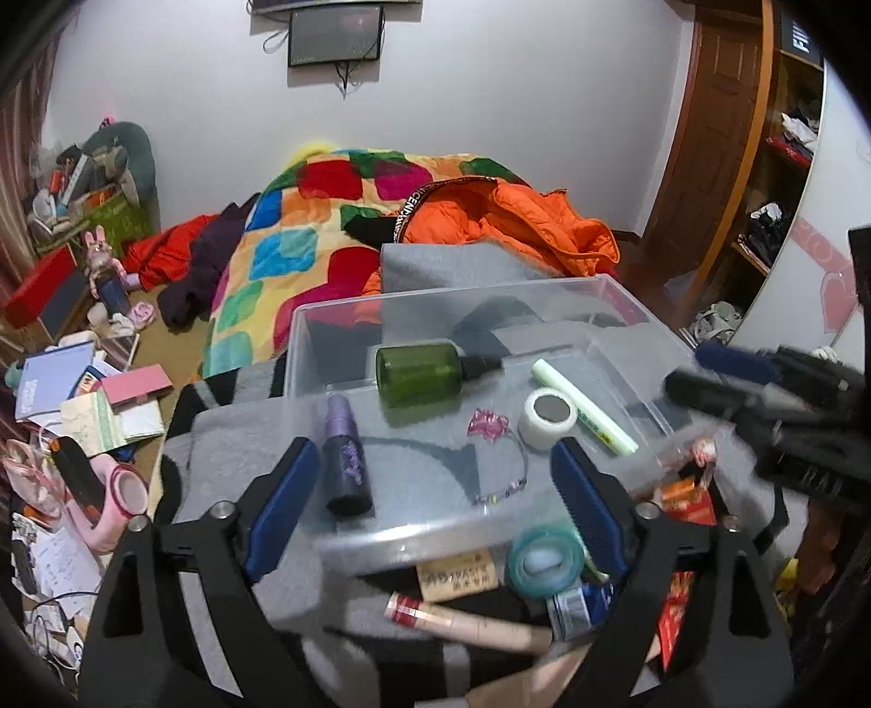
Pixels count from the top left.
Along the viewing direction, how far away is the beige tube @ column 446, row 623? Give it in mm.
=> around 119 mm
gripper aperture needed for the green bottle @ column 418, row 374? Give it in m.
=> around 0.042 m
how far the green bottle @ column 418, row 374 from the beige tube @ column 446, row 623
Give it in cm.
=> around 15.6 cm
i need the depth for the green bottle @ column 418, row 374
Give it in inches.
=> around 8.9 in
